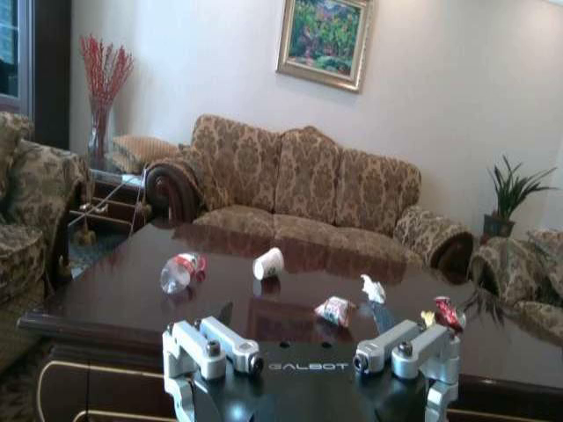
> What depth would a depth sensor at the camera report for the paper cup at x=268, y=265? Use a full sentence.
The depth of the paper cup at x=268, y=265 is 100.8 centimeters.
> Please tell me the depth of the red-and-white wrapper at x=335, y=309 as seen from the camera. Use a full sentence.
The depth of the red-and-white wrapper at x=335, y=309 is 82.4 centimeters.
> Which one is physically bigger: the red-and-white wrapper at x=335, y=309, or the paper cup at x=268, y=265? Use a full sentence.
Between the paper cup at x=268, y=265 and the red-and-white wrapper at x=335, y=309, the bigger item is the paper cup.
